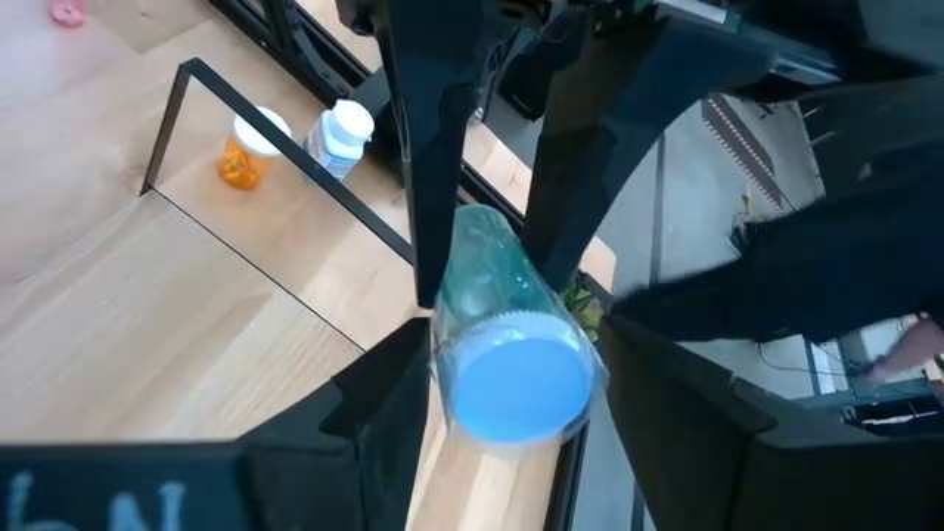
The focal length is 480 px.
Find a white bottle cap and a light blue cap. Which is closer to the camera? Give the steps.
White bottle cap: pixel (348, 117), depth ≈ 43.0 cm
Light blue cap: pixel (522, 366), depth ≈ 8.7 cm
Compare the depths: 8.7 < 43.0
Closer to the camera: light blue cap
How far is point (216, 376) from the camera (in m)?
0.318
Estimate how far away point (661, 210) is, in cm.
232.8
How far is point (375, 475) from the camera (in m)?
0.066
